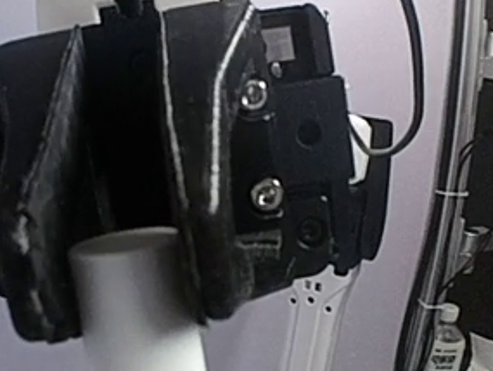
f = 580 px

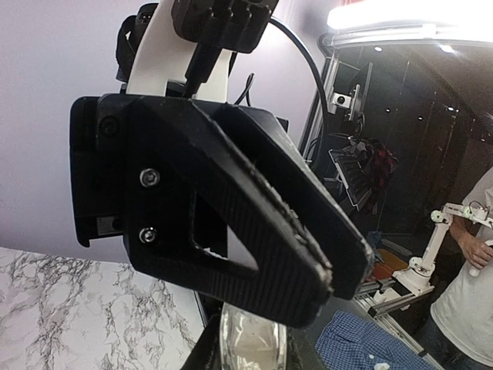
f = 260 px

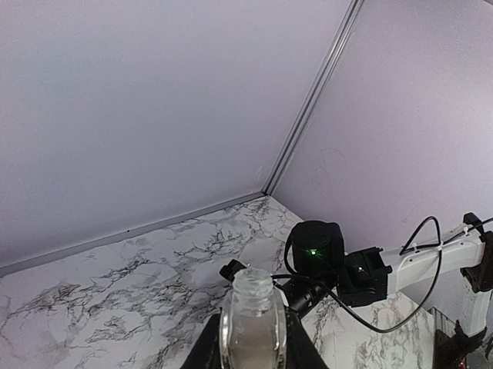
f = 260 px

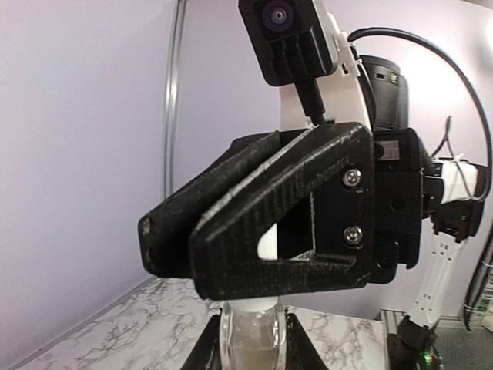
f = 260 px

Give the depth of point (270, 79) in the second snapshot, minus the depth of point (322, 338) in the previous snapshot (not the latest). 224 mm.
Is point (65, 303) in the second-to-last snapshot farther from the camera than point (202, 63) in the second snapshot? Yes.
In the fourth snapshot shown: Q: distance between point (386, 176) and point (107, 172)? Around 664 mm.
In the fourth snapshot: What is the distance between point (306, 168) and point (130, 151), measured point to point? Around 703 mm.
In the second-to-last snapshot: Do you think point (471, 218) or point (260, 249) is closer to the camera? Point (471, 218).
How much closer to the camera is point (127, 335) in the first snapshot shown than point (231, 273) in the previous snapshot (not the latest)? 214 mm.
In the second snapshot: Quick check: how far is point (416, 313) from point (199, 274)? Around 1016 mm.
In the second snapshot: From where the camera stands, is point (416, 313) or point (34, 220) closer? Point (34, 220).
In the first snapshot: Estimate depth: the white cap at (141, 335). Around 72 mm.
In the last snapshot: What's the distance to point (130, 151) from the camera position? Around 672 mm.
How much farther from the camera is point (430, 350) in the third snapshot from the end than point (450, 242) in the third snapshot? 231 mm.
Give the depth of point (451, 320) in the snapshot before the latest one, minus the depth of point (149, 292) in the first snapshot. 551 mm.
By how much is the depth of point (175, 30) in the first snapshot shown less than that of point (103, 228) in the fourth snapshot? 499 mm.
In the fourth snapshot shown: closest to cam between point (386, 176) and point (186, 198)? Point (186, 198).
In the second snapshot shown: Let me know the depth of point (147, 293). Around 563 mm.
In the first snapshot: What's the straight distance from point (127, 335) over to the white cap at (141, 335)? Around 2 mm.
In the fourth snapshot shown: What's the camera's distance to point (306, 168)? Around 73 mm.
